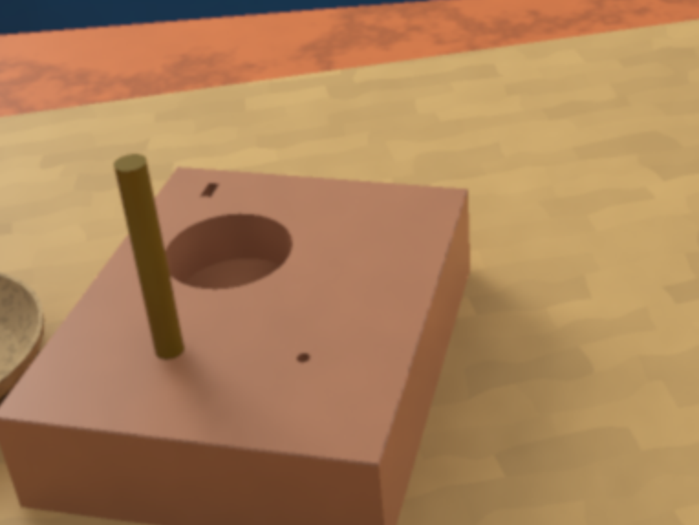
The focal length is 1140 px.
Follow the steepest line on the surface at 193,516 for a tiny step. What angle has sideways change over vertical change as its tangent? 0°
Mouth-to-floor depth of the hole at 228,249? 20 millimetres
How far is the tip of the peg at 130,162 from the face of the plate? 69 millimetres
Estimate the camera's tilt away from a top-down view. 54°
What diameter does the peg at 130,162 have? 9 millimetres
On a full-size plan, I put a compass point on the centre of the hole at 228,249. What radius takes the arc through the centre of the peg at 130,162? 53 millimetres
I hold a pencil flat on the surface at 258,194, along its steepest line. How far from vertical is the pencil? 90°
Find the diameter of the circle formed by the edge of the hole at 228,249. 45 millimetres
